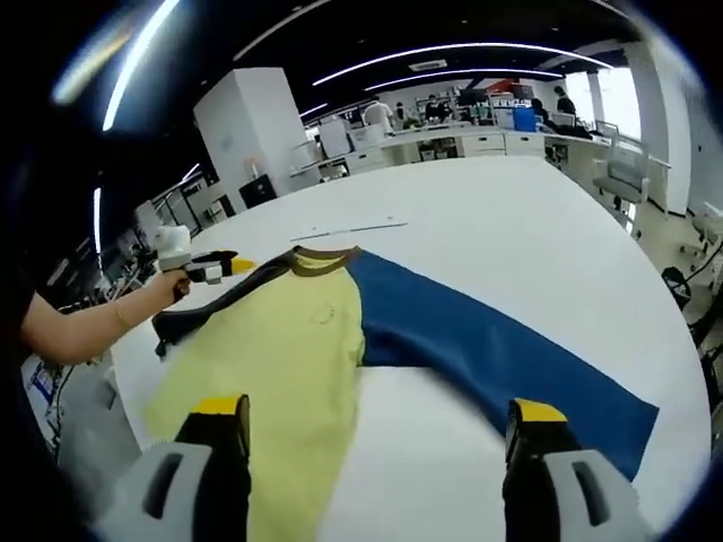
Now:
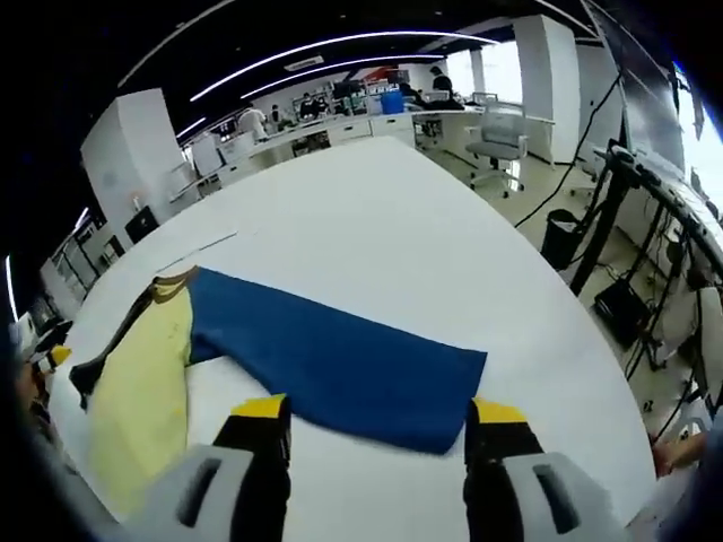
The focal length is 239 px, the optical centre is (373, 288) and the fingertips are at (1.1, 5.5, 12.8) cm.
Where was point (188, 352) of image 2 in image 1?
[362, 349]
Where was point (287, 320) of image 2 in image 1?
[485, 333]
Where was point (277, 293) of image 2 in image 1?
[465, 298]
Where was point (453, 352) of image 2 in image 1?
[637, 403]
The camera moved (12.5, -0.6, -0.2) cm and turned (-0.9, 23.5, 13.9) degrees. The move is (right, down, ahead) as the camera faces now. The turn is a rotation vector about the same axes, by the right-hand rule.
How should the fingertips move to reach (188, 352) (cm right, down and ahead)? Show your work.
In image 1: (362, 349)
Lens distortion: too large to triangulate
Estimated depth ≈ 20.5 cm
Right of the camera ≈ -21.2 cm
Down from the camera ≈ 7.4 cm
From the fingertips = (right, down, depth) - fingertips = (-21.2, 7.4, 20.5) - (1.1, 5.5, 12.8) = (-22.3, 1.9, 7.7) cm
Would closing now pinch that exact spot? no
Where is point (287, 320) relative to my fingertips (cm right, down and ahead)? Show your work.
In image 1: (485, 333)
Lens distortion: too large to triangulate
Estimated depth ≈ 22.2 cm
Right of the camera ≈ -8.4 cm
Down from the camera ≈ 3.1 cm
From the fingertips = (right, down, depth) - fingertips = (-8.4, 3.1, 22.2) - (1.1, 5.5, 12.8) = (-9.5, -2.4, 9.4) cm
Would closing now pinch that exact spot? no
